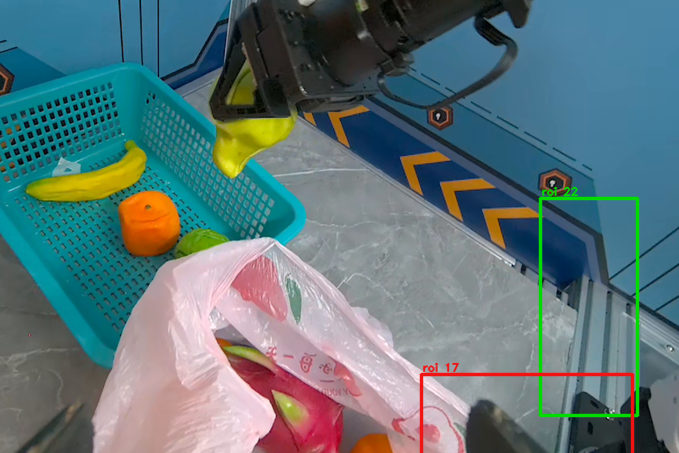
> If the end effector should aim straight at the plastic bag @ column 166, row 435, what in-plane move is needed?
0.070 m left, 0.157 m down
